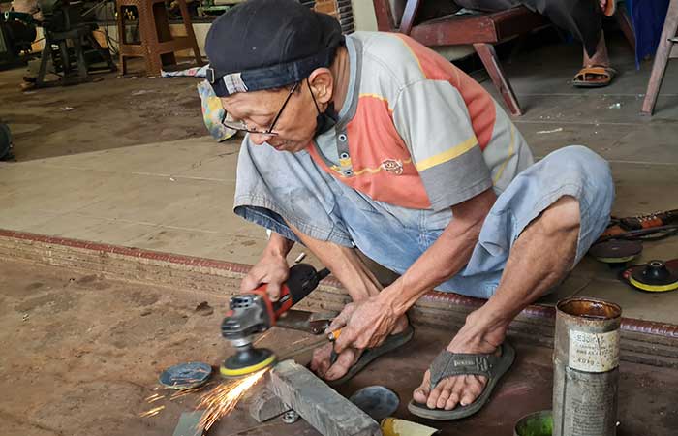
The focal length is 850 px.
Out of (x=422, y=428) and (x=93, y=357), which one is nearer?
(x=422, y=428)

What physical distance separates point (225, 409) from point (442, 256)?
763 mm

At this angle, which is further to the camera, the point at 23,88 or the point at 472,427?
the point at 23,88

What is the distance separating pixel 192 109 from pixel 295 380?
4916 millimetres

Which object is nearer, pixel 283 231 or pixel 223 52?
pixel 223 52

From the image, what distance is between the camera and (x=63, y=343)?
299 cm

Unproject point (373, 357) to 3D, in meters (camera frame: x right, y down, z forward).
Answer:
(0.10, 0.42, 2.57)

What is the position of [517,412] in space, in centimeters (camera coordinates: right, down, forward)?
(47, 51, 223)

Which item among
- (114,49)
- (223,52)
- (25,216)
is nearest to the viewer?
(223,52)

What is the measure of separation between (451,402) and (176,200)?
239 cm

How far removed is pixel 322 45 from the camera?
207 cm

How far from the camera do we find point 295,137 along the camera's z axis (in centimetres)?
217

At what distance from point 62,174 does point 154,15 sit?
4.33 m

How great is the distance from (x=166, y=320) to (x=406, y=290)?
3.77 feet

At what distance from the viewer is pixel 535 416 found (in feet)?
6.55

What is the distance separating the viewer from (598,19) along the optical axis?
200 inches

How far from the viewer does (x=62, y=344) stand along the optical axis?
2980mm

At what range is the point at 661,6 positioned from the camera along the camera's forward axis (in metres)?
5.09

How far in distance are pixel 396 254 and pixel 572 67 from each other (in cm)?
398

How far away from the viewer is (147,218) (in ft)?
13.1

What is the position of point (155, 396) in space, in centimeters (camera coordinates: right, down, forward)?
(-55, 53, 254)

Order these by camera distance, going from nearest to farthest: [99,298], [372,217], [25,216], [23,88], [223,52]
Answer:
[223,52], [372,217], [99,298], [25,216], [23,88]

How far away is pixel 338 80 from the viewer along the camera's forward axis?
2135mm
